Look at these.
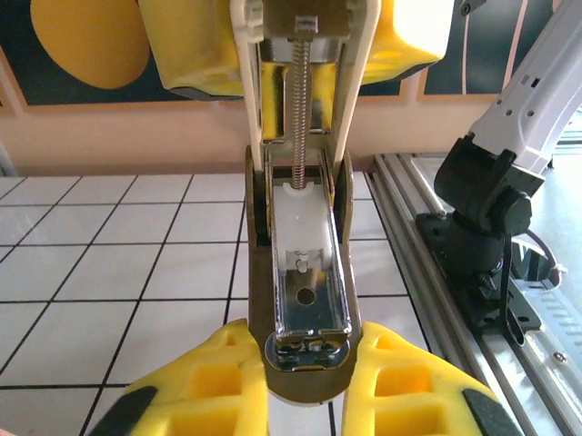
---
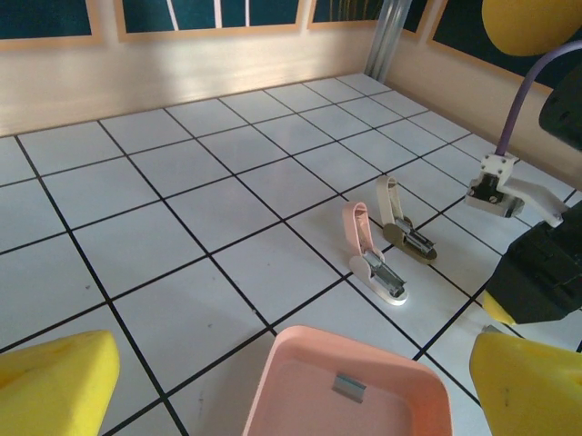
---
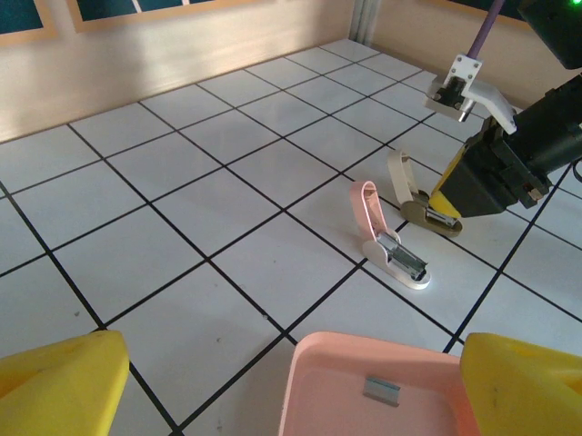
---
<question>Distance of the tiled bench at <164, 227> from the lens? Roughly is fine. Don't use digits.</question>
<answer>thirty-five centimetres</answer>
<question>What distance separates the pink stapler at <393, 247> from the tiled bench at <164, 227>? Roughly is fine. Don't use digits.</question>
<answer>twenty-two centimetres</answer>
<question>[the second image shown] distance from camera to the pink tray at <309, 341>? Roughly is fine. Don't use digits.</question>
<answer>twenty-eight centimetres</answer>
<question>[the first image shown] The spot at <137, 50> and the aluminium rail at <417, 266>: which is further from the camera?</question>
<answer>the spot at <137, 50></answer>
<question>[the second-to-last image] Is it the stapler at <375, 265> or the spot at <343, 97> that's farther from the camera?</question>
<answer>the spot at <343, 97></answer>
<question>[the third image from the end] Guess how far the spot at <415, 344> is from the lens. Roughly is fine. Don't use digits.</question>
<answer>thirty-four centimetres</answer>
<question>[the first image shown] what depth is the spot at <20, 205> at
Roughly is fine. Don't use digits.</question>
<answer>fifty-six centimetres</answer>
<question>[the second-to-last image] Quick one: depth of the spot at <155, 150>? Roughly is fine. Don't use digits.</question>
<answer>forty-eight centimetres</answer>
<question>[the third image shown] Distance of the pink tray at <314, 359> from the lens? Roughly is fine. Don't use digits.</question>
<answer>twenty-six centimetres</answer>
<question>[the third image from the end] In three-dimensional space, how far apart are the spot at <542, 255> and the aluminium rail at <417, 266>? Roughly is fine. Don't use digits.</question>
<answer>sixteen centimetres</answer>
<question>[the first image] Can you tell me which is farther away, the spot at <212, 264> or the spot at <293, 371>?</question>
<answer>the spot at <212, 264></answer>
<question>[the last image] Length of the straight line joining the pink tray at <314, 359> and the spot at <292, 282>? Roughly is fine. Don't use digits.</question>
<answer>eight centimetres</answer>
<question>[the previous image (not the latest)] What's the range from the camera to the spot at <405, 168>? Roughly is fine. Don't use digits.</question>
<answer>fifty-six centimetres</answer>
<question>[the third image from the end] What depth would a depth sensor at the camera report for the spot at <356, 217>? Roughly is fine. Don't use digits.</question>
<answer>fifty-two centimetres</answer>
